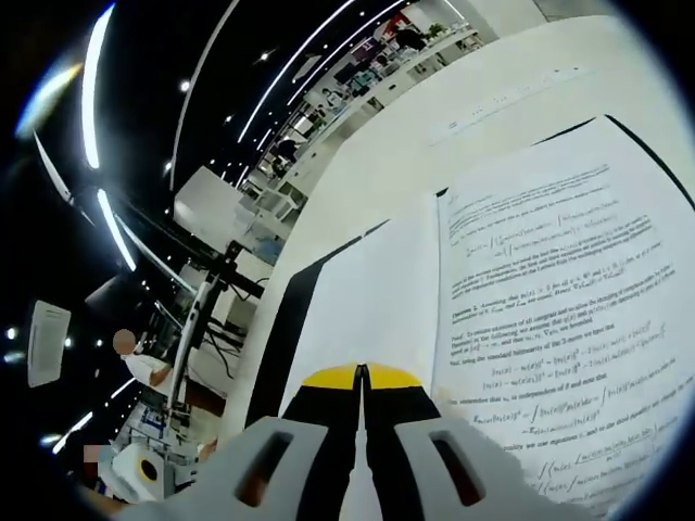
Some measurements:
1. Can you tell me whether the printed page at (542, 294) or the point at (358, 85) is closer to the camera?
The closer one is the printed page at (542, 294).
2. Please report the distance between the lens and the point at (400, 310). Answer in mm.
It's about 156 millimetres away.
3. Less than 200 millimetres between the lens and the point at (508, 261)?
yes
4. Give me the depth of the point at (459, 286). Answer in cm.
Around 12.6 centimetres.
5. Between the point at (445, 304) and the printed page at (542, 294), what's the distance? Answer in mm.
Looks like 58 millimetres.
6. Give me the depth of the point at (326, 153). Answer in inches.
Depth: 88.1 inches.
